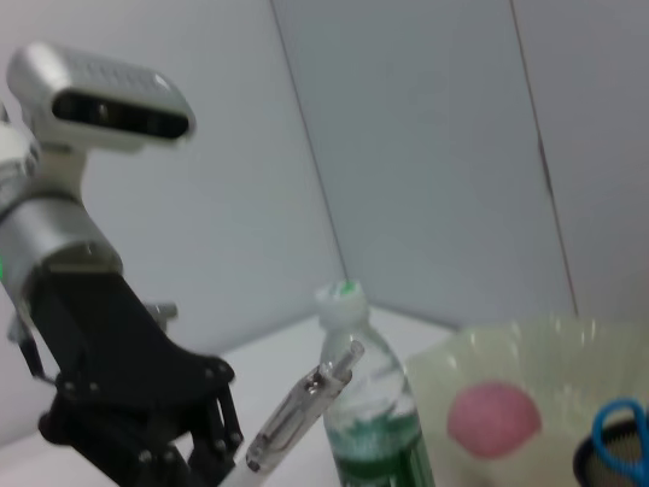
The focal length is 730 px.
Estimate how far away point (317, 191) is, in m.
1.00
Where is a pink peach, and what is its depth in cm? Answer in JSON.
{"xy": [492, 416], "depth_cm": 51.9}
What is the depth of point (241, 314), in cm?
96.7
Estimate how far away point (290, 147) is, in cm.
97.7
